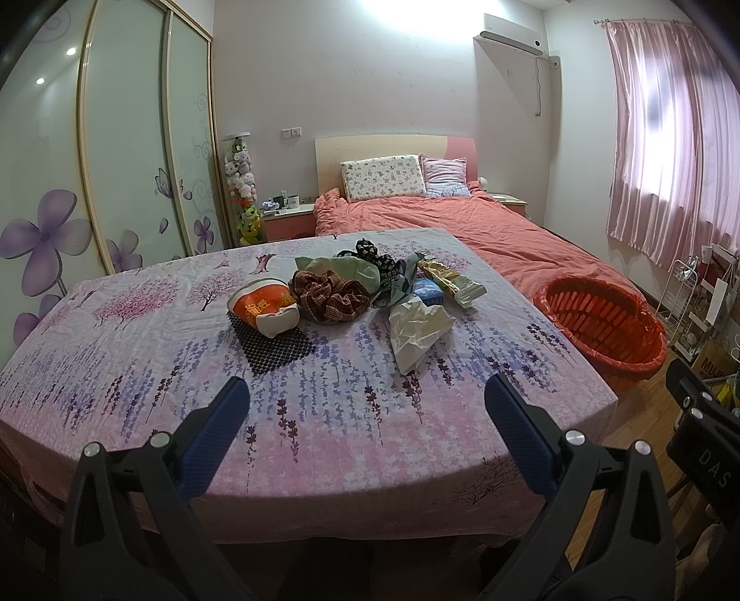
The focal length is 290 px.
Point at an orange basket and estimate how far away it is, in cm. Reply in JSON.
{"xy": [601, 323], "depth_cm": 45.9}
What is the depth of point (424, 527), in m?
0.20
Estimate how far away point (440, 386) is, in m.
0.27
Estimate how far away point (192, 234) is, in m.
1.59
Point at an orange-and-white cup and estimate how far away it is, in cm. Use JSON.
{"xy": [266, 311], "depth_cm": 34.2}
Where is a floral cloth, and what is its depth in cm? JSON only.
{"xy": [138, 370], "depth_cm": 27.8}
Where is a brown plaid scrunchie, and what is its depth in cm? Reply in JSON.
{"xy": [333, 301], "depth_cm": 34.3}
